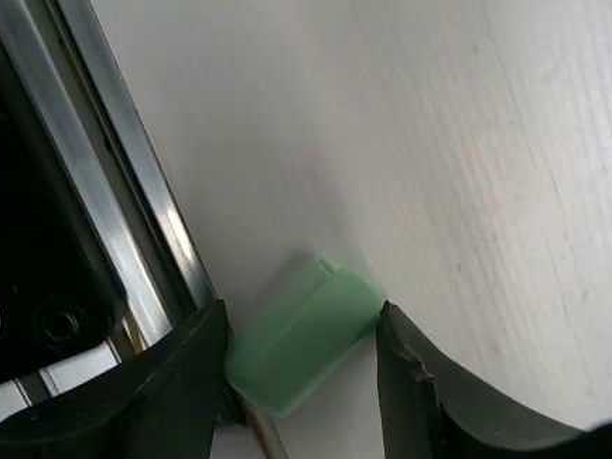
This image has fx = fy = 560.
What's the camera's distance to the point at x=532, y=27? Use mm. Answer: 135 millimetres.
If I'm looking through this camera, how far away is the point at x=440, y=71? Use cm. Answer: 13.7 centimetres.
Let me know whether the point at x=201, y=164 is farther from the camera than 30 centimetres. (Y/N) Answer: N.
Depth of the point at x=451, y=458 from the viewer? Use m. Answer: 0.065 metres.
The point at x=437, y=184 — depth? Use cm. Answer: 14.2 centimetres.
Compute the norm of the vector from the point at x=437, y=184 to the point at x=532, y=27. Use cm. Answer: 4.4 centimetres.
